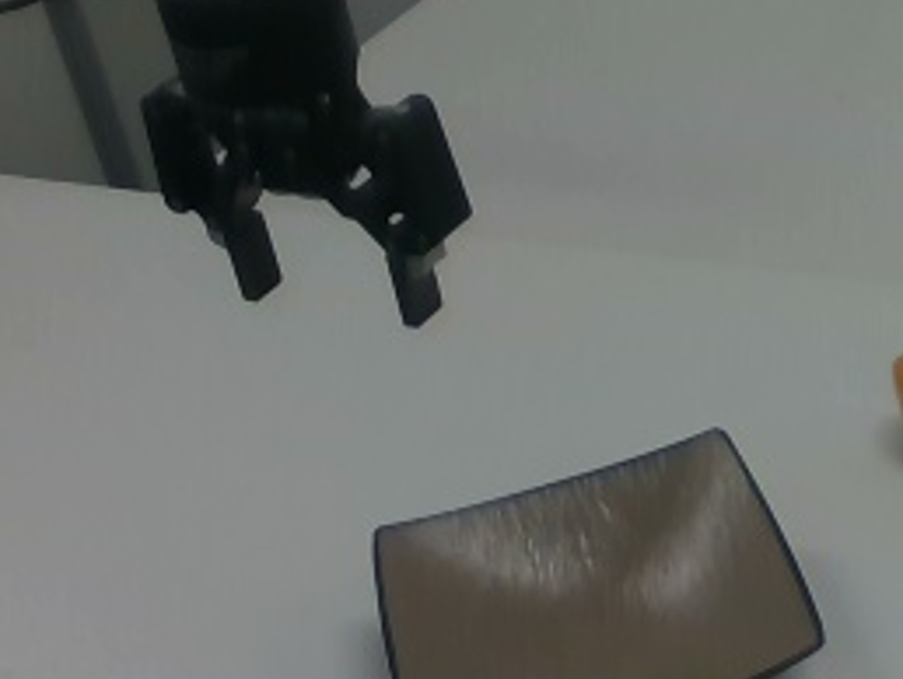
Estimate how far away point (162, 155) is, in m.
0.938
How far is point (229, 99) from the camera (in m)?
0.860
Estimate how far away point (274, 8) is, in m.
0.841
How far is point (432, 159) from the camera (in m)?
0.878
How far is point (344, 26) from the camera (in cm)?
87.2
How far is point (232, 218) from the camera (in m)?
0.946
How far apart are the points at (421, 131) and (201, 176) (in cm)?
14.1
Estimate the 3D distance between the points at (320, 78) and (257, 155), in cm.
6.1
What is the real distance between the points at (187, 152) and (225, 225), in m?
0.036
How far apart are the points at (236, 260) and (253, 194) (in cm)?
3.1
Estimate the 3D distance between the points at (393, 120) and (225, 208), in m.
0.116
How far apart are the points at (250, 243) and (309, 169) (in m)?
0.086
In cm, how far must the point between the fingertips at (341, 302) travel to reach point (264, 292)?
4.3
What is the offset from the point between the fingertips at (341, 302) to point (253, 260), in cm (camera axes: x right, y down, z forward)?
-4.1, -1.9, 1.0
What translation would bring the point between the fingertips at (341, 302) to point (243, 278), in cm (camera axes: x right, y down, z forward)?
-4.5, -1.1, 0.7
